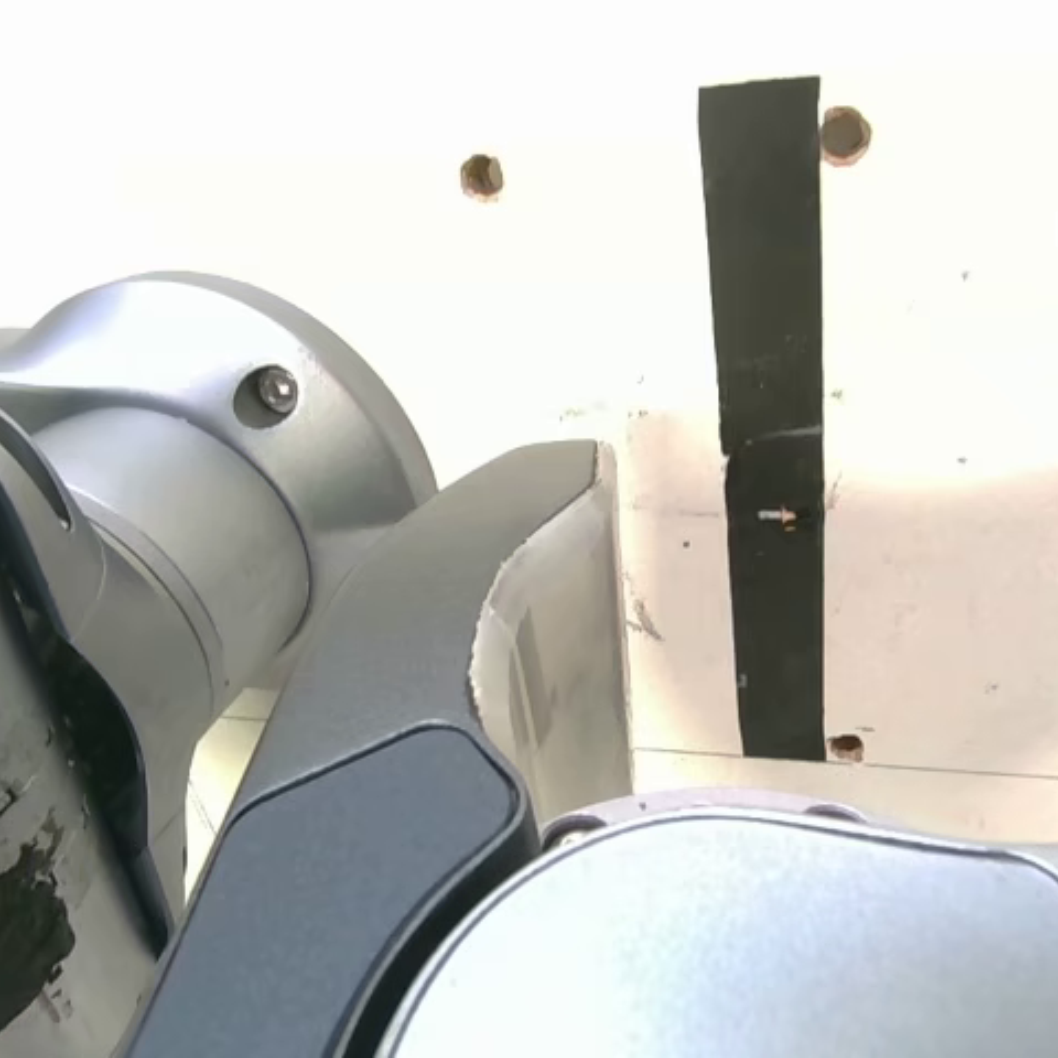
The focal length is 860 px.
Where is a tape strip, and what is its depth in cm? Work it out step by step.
Pixel: (768, 422)
Edge pixels: (719, 420), (823, 418)
Size in the image = √((823 − 719)² + (420 − 418)²) = 104 px
Actual size ≈ 2.0 cm
Depth = focal length × actual size / size in the image = 860 × 2.0 / 104 = 16.5 cm
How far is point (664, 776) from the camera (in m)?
0.22
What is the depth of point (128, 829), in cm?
14.0
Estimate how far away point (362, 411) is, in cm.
17.7
